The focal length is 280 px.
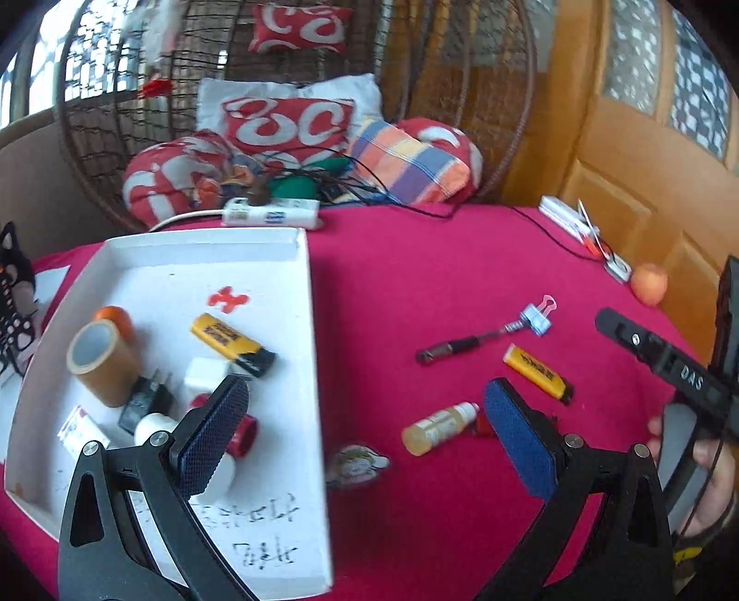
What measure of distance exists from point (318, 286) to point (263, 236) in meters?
0.081

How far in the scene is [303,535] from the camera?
12.2 centimetres

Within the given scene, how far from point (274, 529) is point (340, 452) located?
0.066 metres

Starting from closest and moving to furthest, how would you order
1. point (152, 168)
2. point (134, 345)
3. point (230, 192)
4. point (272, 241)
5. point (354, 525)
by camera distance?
point (354, 525), point (134, 345), point (272, 241), point (152, 168), point (230, 192)

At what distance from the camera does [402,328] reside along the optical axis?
10.10 inches

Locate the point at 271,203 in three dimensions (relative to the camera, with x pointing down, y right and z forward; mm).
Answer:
(-131, -124, 346)

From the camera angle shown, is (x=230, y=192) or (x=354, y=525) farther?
(x=230, y=192)

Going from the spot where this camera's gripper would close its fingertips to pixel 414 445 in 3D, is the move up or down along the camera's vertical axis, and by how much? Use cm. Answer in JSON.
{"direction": "down", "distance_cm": 5.8}

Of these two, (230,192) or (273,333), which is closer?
(273,333)

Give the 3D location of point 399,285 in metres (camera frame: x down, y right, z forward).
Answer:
(-0.017, 0.036, 0.301)

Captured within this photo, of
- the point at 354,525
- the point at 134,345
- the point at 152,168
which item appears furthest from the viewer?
the point at 152,168

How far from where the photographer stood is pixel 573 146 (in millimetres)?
484

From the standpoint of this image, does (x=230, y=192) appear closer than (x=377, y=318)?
No

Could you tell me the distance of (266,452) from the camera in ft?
0.516

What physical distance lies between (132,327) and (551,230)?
695mm

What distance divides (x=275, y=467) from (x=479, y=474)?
0.455ft

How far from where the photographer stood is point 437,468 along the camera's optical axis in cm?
16.6

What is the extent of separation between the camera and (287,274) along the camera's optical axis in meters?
0.288

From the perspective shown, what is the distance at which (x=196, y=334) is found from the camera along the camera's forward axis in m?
0.204

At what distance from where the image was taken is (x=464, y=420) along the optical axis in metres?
0.178

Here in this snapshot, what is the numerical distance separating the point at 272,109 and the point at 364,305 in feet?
2.254

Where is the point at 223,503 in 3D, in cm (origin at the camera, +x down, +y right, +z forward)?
(12.2, -8.6, 12.5)

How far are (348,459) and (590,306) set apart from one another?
0.393m

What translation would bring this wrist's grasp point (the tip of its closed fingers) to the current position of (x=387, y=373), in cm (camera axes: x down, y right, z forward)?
(2.2, 1.7, 8.9)

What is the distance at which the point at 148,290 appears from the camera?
23.9 cm

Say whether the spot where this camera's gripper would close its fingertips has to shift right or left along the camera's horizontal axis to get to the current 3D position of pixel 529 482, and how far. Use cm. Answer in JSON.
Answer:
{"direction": "right", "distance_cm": 5.0}

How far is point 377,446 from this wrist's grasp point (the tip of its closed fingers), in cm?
7.7
